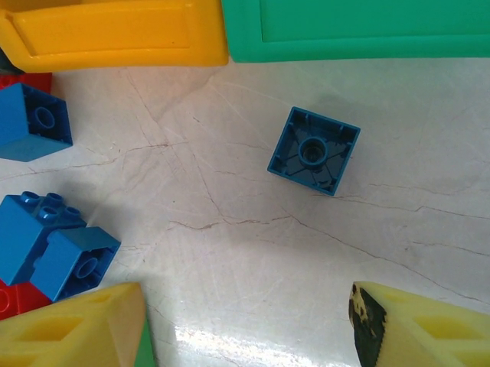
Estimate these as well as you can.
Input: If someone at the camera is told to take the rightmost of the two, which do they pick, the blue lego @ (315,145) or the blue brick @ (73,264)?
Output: the blue lego
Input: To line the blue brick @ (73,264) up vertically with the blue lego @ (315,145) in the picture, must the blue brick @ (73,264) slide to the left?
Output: no
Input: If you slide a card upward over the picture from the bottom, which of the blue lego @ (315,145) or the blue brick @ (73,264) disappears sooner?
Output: the blue brick
